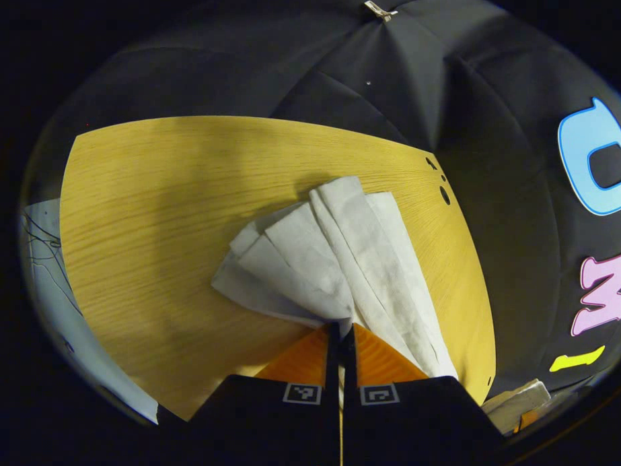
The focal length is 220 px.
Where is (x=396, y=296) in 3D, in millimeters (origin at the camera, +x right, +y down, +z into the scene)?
(73, 63, 167)

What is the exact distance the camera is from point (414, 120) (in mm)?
498

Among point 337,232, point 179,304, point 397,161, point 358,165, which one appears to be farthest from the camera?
point 397,161

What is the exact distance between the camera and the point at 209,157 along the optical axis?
0.120 meters

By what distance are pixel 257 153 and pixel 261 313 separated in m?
0.121

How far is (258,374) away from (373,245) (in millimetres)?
137

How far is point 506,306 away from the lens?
443 millimetres

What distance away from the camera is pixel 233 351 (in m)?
0.093

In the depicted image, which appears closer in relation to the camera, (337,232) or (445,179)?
(337,232)

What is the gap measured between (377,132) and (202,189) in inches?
24.40

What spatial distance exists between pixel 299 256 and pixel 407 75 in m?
0.621

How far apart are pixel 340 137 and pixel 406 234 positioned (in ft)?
0.479

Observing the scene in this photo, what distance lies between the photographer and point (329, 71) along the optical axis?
419mm

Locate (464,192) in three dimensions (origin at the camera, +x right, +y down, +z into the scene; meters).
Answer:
(0.456, -0.142, 0.514)

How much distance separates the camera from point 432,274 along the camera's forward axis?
0.262 meters

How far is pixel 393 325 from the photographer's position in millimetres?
155

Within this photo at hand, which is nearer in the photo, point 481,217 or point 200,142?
point 200,142

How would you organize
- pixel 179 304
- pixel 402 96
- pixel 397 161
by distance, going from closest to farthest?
pixel 179 304
pixel 397 161
pixel 402 96

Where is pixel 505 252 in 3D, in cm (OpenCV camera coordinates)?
(56.1, 6.8, 43.3)

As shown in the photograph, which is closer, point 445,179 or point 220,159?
point 220,159

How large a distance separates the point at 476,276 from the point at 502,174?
33.3 centimetres

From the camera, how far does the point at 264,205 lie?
13.7 cm

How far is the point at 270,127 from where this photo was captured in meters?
0.157
